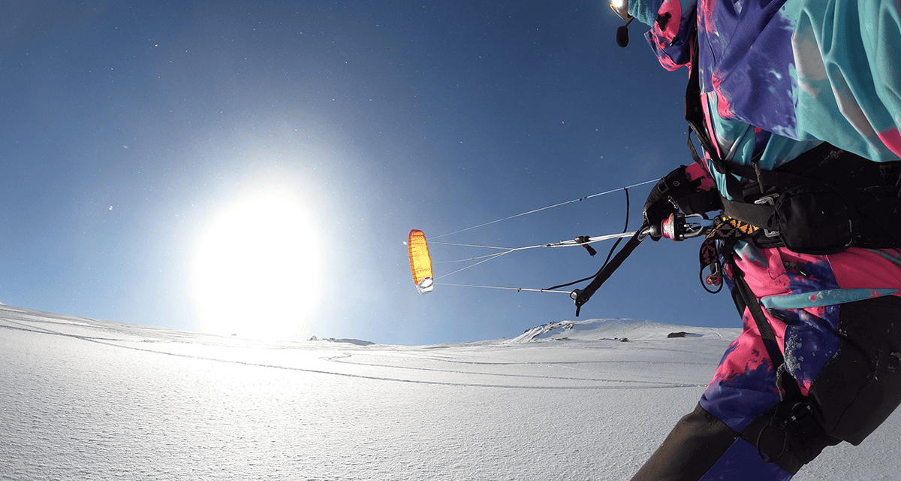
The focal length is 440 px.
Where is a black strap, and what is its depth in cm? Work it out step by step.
Location: (765, 331)
Edges: (727, 247), (794, 397)
Apparent size = √((794 - 727)² + (397 - 247)²) = 164 px
Real size ≈ 36.3 cm
Distance from the camera = focal length · real size / apparent size = 440 · 36.3 / 164 = 97.4 cm
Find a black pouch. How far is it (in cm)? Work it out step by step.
Location: (814, 219)
Edges: (775, 198), (852, 240)
Apparent size = √((852 - 775)² + (240 - 198)²) = 88 px
Real size ≈ 17.9 cm
Distance from the camera = focal length · real size / apparent size = 440 · 17.9 / 88 = 89.5 cm
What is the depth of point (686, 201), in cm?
145.6
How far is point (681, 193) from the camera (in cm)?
147.2
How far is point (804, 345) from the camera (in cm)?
89.9
